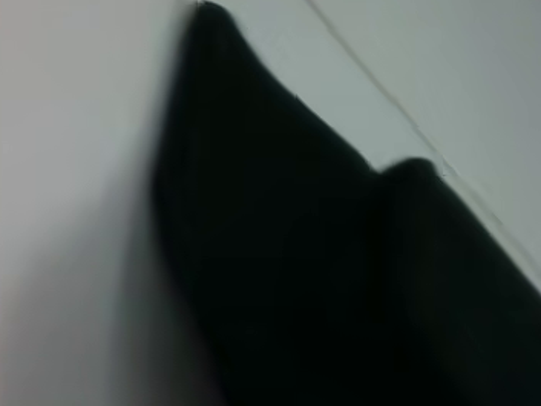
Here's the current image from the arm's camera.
- How far away from the viewer does the spot at (481,206) sit? (Unit: centimetres)
= 41.0
- Tell me how far into the scene the spot at (232,354) sits, measured from the camera. (Unit: centimetres)
= 22.2
- Distance of the spot at (104,369) from the lens? (Unit: centimetres)
= 18.9
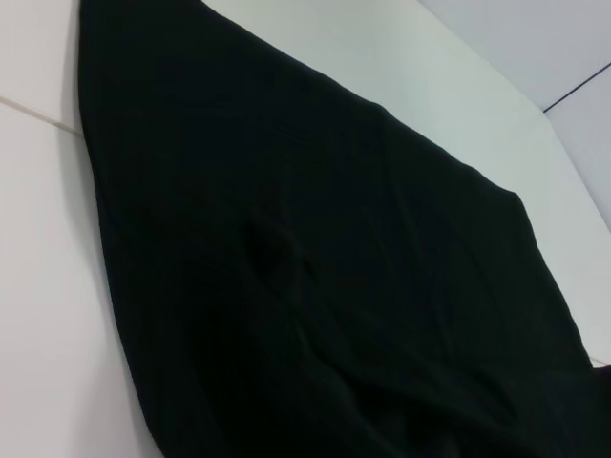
- How far away from the viewer does the pale wall @ (563,39) sit? (Unit: centimetres)
= 98.1
- Tell me how far into the scene the spot at (484,262) sits, measured from the camera. (Unit: centimetres)
= 52.3
- Distance of the spot at (495,433) from the lens? (Unit: centimetres)
= 37.0
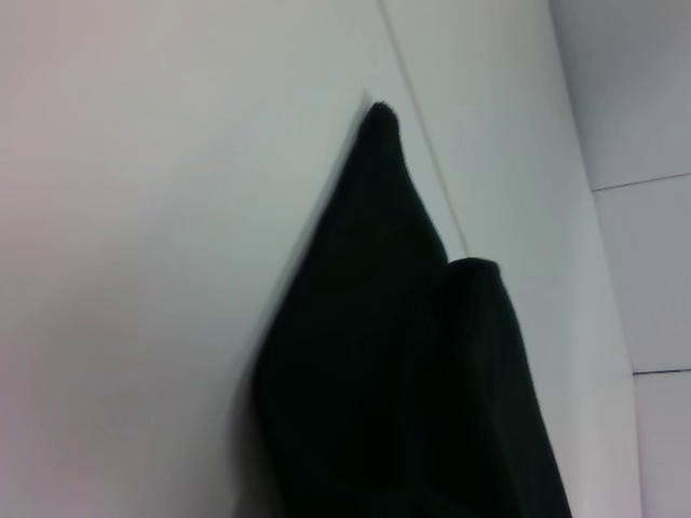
- How far away from the viewer does the spot at (633,290) sit? (Unit: centimetres)
= 104.3
- Tell me how far into the scene the shirt @ (389,357) sits, measured from the camera. (Unit: centimetres)
= 24.1
- Distance of the spot at (252,27) from the lens? (Unit: centimetres)
= 19.4
